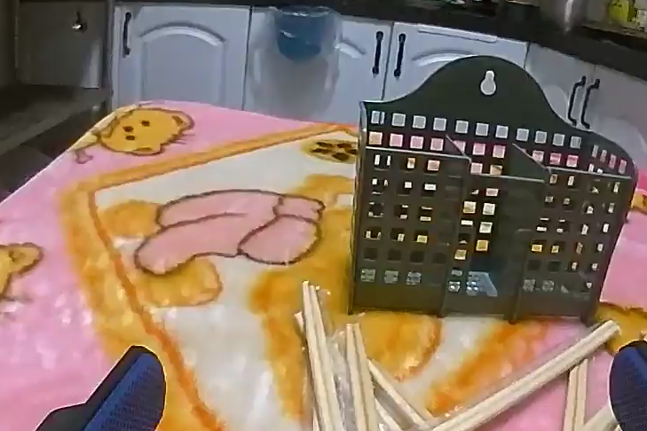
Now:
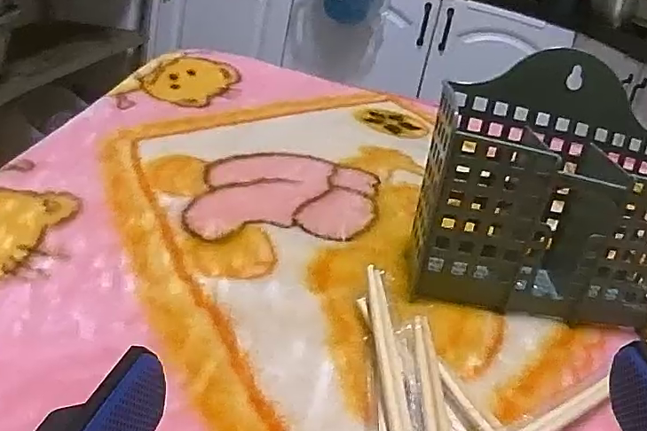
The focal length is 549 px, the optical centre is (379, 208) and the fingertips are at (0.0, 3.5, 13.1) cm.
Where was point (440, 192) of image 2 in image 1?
[362, 207]
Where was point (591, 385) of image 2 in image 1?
[529, 373]
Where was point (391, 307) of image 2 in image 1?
[325, 318]
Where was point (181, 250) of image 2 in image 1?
[134, 285]
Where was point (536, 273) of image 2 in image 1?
[469, 275]
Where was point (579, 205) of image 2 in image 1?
[510, 205]
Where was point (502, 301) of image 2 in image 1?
[438, 303]
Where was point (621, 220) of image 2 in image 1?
[542, 212]
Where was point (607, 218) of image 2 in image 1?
[530, 212]
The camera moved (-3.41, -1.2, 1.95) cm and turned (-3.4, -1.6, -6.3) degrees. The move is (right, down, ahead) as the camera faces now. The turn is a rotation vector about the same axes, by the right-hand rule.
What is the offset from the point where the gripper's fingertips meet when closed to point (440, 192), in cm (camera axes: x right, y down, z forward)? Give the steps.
Same point in image 1: (362, 207)
Lens distortion: small
Without the rotation = (362, 207) rotated by (3.4, 1.6, 6.3) degrees = (379, 173)
Shift in x = 379 - 440 = -61 px
Pixels from centre = 379 - 379 = 0 px
Depth = (focal length × move right - pixels from centre × move ahead) / shift = (549 × (-3.41) - 0 × 1.95) / (-61) = (-1872.09 - 0) / (-61) = -1872.09 / (-61) = 30.7 cm
Right of the camera = (x - centre x) × depth / focal length = (440 - 379) × 30.7 / 549 = 3.4 cm
Down from the camera = (y - centre y) × depth / focal length = (192 - 208) × 30.7 / 549 = -0.9 cm
Offset = (right, down, depth) - fingertips = (3.4, -0.9, 30.7) - (0.0, 3.5, 13.1) = (3.4, -4.4, 17.6) cm
Between the fingers? no
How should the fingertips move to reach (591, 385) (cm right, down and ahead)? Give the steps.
Same point in image 1: (529, 373)
Lens distortion: too large to triangulate
Depth by eye ≈ 26.9 cm
Right of the camera ≈ 11.5 cm
Down from the camera ≈ 9.6 cm
Offset = (right, down, depth) - fingertips = (11.5, 9.6, 26.9) - (0.0, 3.5, 13.1) = (11.5, 6.1, 13.8) cm
Between the fingers? no
